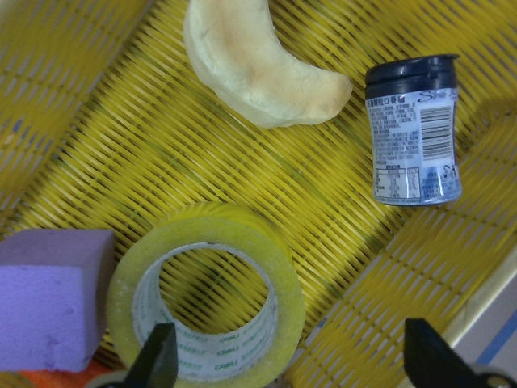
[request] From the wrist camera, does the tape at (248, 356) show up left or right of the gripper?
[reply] left
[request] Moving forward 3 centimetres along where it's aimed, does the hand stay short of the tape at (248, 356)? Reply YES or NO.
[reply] YES
